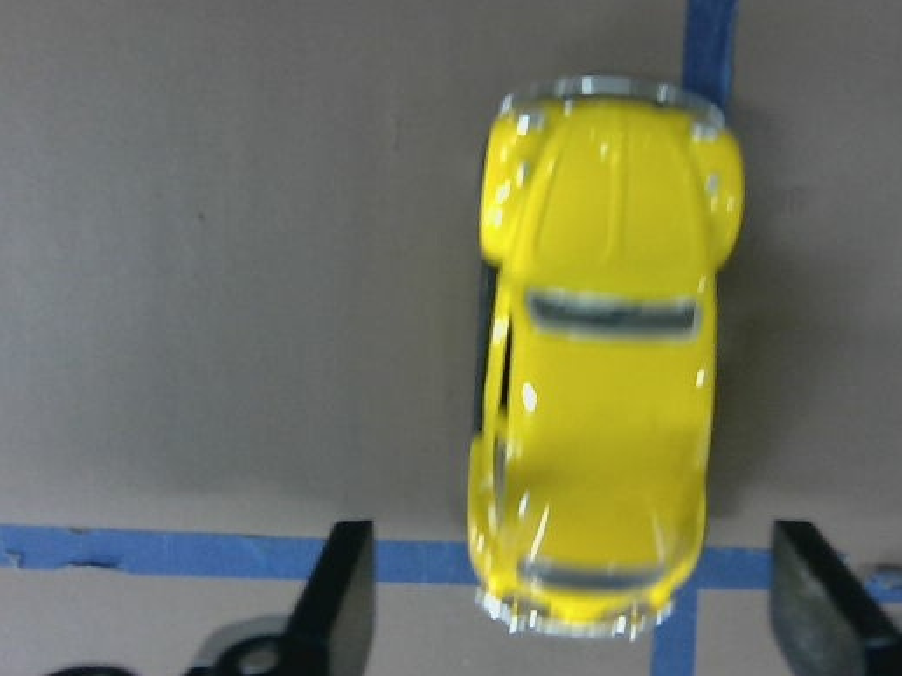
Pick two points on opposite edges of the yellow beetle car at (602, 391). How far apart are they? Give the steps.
Actual size ≈ 10.6 cm
Endpoints: (592, 634), (617, 77)
Size in pixels = √((617 − 592)² + (634 − 77)²) = 558 px
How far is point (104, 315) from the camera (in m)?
0.171
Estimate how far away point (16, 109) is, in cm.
16.5
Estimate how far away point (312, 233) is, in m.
0.168
